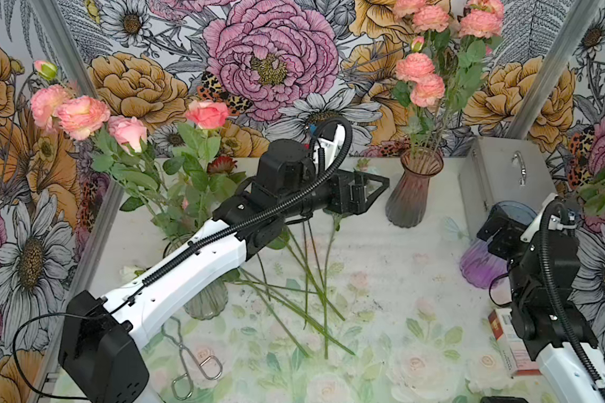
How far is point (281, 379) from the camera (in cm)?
83.4
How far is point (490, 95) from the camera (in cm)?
110.5
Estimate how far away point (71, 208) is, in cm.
102.4
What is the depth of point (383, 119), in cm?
116.4
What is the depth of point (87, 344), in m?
0.47
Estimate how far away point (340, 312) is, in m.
0.92
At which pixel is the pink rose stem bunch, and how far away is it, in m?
(117, 142), 0.665 m
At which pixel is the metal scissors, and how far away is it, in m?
(182, 388), 0.825 m
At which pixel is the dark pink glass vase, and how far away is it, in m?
(403, 206), 1.026 m
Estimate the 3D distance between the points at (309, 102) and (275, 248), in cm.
41.4
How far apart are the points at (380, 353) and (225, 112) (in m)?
0.60
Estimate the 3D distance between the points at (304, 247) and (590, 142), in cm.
70.6
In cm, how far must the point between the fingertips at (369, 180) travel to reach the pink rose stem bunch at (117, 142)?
43.1
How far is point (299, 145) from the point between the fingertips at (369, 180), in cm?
18.7
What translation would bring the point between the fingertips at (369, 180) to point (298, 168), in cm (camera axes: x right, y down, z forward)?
-12.6, -1.1, -14.5
